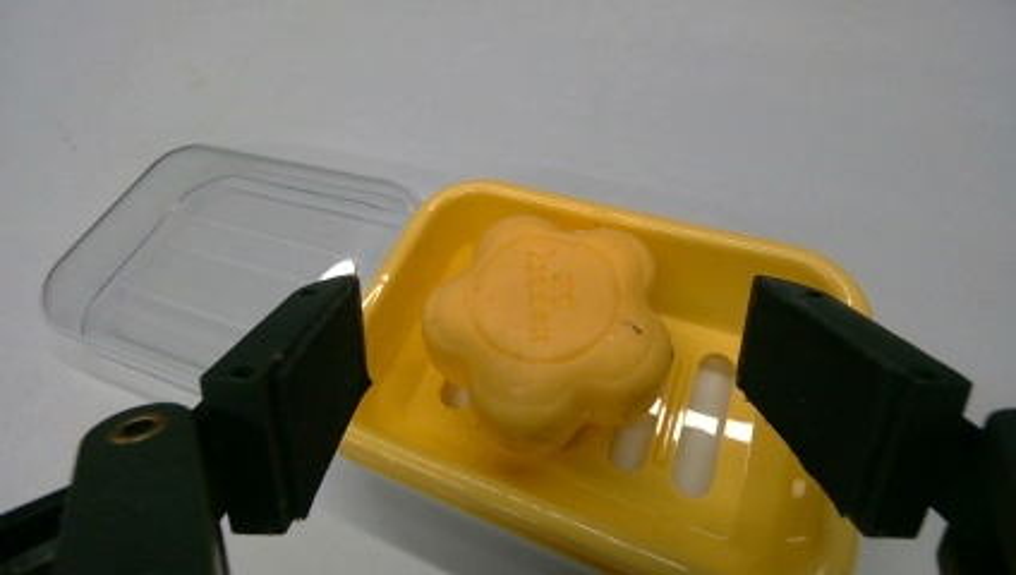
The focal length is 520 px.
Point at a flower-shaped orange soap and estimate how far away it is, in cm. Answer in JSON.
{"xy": [552, 329], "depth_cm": 12.5}
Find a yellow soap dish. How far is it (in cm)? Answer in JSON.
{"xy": [741, 271], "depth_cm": 14.6}
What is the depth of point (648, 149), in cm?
21.6
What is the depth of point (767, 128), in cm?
21.4
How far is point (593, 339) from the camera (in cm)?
12.2
